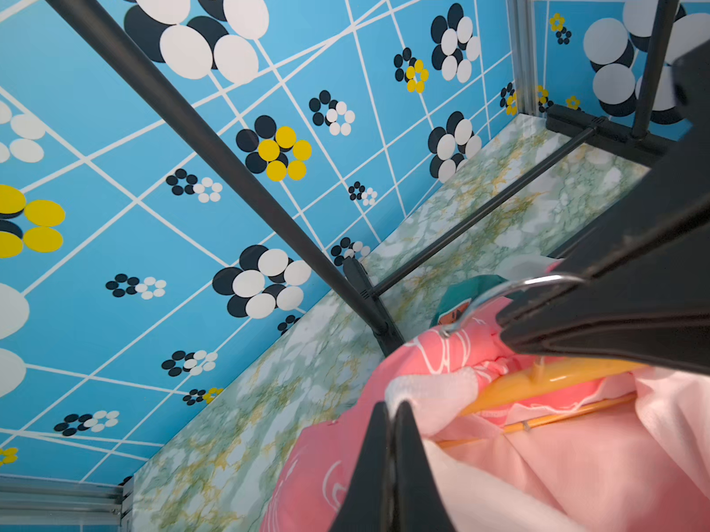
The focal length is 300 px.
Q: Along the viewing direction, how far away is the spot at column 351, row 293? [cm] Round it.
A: 43
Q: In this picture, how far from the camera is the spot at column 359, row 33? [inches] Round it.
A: 19
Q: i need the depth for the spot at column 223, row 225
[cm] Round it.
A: 52
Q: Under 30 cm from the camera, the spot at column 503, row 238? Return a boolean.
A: False
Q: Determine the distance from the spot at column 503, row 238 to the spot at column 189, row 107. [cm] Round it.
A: 50
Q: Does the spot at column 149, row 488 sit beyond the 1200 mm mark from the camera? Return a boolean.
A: False
